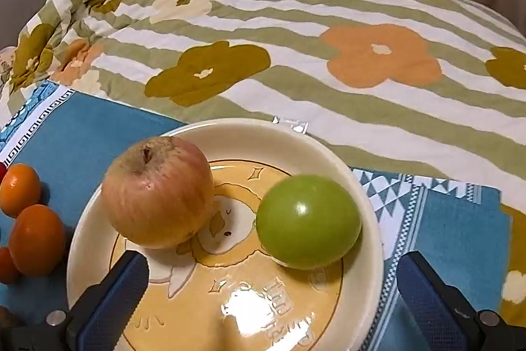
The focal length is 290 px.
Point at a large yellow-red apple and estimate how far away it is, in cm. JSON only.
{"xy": [158, 191], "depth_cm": 14.6}
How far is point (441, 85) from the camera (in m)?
0.519
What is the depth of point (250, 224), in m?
0.195
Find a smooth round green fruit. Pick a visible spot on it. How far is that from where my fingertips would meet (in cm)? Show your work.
Where the fingertips would meet: at (273, 252), depth ≈ 12.9 cm
Smooth round green fruit: at (308, 222), depth ≈ 13.6 cm
Forward = object depth - fingertip depth = 13.6 - 12.9 = 0.7 cm
Right of the fingertips ≈ 1.6 cm
Down from the fingertips ≈ -1.3 cm
Distance = sqrt(forward^2 + right^2 + down^2) = sqrt(0.7^2 + 1.6^2 + (-1.3)^2) = 2.2 cm
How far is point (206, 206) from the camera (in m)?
0.169
